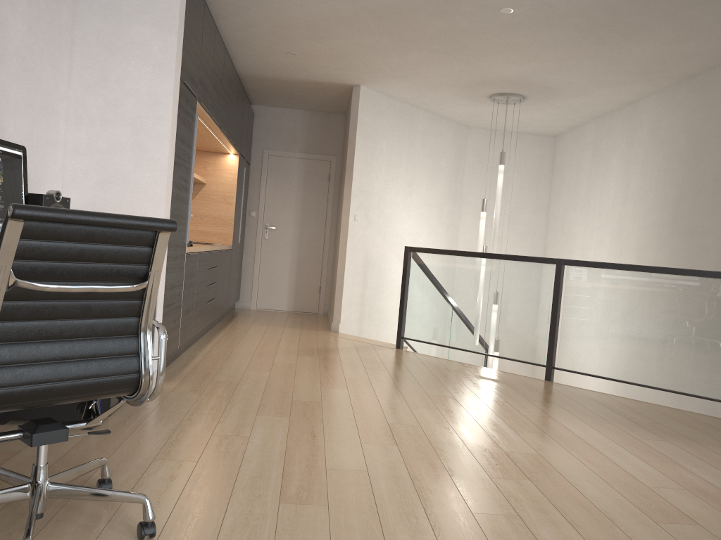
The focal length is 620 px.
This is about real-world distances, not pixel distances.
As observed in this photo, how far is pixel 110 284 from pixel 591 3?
12.2 feet

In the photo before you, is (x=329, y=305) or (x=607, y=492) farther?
(x=329, y=305)

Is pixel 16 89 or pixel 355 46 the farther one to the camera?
pixel 355 46

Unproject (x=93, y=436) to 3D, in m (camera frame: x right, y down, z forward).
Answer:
(-1.21, 0.75, 2.83)

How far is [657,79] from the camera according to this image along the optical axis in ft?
18.5

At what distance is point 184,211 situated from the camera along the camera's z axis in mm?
4326

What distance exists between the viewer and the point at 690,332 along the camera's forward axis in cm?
444

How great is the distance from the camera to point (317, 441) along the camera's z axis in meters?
3.02

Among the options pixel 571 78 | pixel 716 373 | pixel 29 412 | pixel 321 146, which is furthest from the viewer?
pixel 321 146

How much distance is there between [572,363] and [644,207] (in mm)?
2072

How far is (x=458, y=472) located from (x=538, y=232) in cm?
633

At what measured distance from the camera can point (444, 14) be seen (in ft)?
14.9

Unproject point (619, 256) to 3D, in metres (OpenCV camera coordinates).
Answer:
(2.70, -0.14, 6.53)

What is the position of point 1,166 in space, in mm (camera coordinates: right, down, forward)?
(-1525, -438, 2649)

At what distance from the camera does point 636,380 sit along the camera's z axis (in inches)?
184

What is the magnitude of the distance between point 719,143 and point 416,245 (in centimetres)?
359

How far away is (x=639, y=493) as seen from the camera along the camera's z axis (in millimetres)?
2693

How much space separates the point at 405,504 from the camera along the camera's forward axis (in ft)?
7.77

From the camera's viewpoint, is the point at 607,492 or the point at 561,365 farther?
the point at 561,365

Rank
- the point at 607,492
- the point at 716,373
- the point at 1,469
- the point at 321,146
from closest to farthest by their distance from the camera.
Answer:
the point at 1,469
the point at 607,492
the point at 716,373
the point at 321,146

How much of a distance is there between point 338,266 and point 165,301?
3.10 metres

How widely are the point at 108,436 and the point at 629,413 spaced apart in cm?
323

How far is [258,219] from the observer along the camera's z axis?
8284mm
